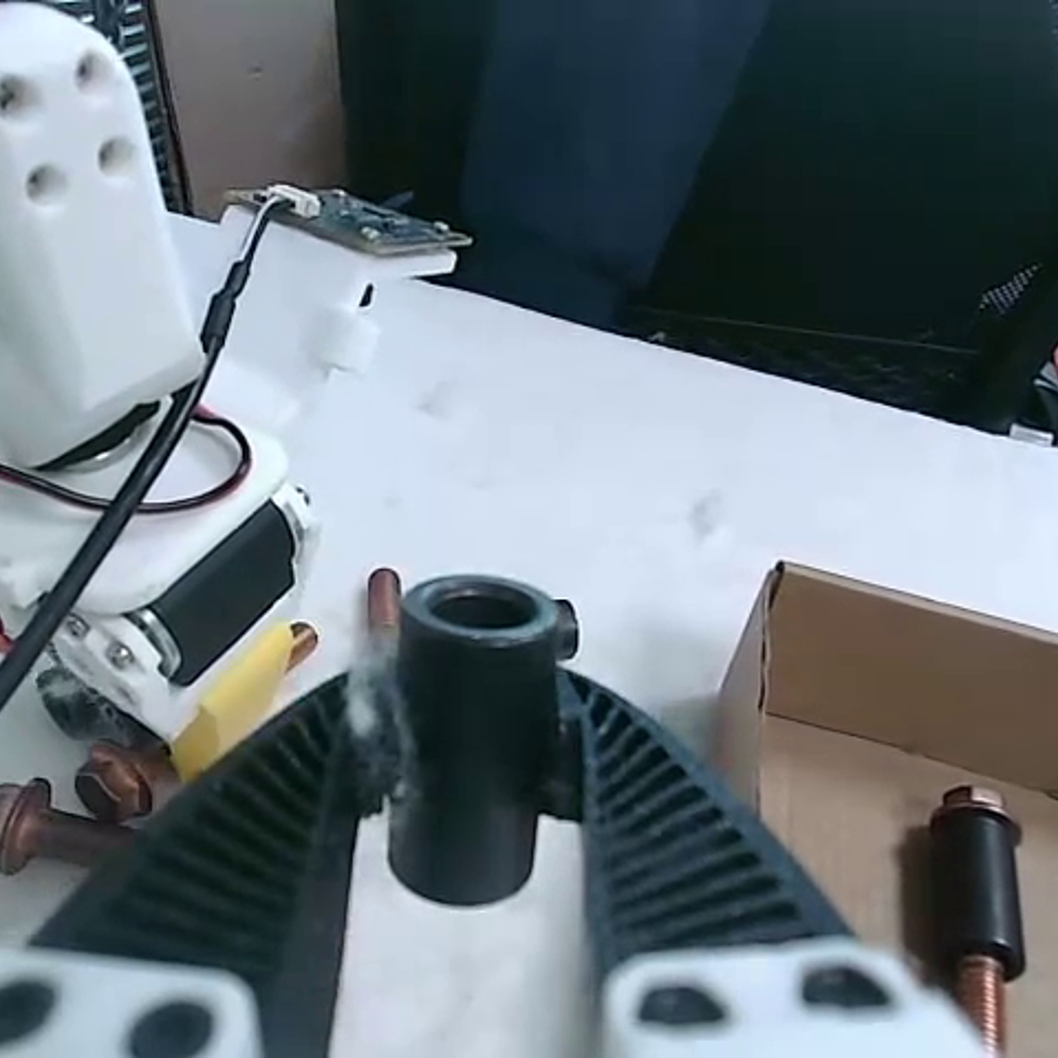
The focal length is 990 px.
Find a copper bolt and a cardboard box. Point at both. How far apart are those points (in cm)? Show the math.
Copper bolt: at (16, 827), depth ~ 21.1 cm
Cardboard box: at (869, 699), depth ~ 27.9 cm
Gap across the image ~ 20.6 cm
Depth gap = 27.9 - 21.1 = 6.8 cm
Straight-line distance = sqrt(gap across the image**2 + depth gap**2) = sqrt(20.6**2 + 6.8**2) = 21.7 cm
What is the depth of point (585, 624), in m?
0.311
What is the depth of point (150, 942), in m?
0.083
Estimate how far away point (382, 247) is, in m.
0.204
